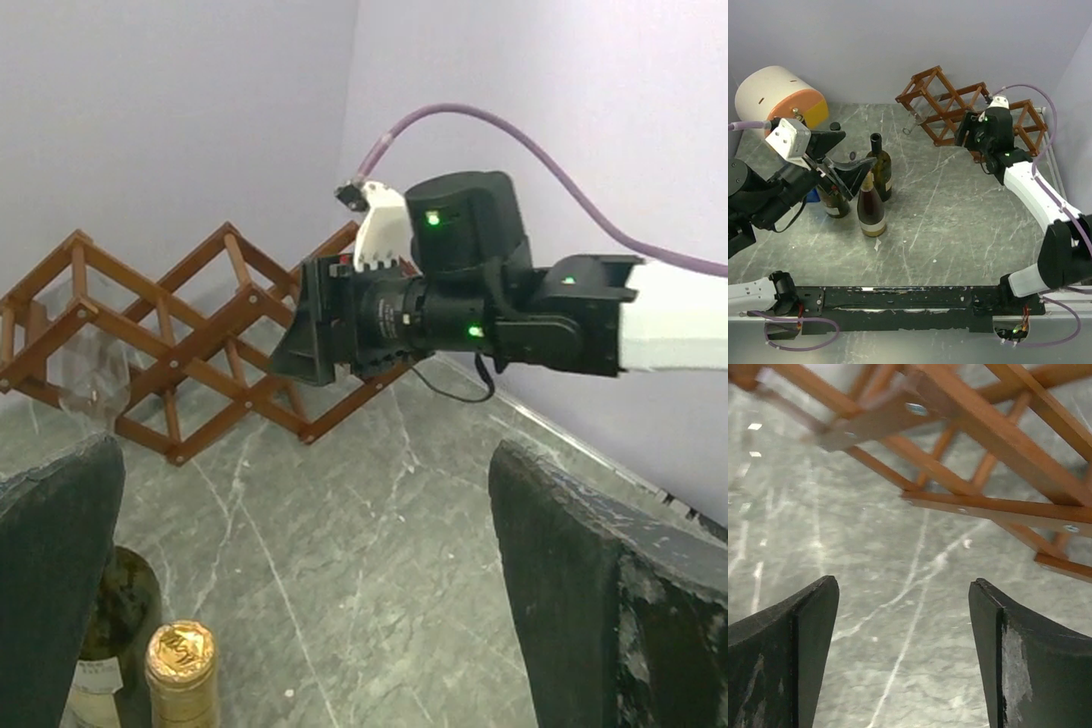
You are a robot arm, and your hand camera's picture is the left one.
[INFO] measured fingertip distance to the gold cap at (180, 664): 6.4in.
